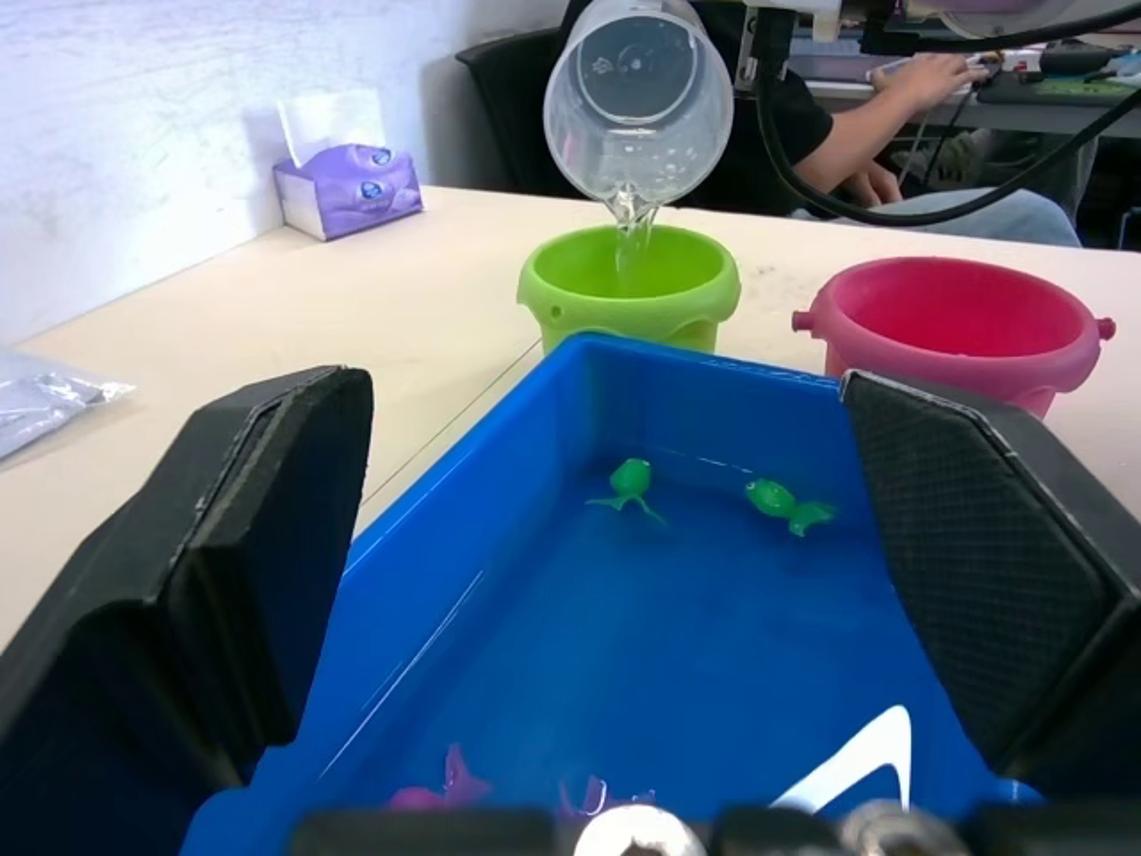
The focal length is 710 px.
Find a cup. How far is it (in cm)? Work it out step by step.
Location: (639, 97)
Endpoints: (544, 103), (731, 103)
Apparent size = 731 - 544 = 187 px
Real size ≈ 9.8 cm
Distance from the camera = focal length * real size / apparent size = 710 * 9.8 / 187 = 37.2 cm
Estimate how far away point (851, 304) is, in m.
0.355
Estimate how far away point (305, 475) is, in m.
0.071
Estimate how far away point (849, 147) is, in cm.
92.9
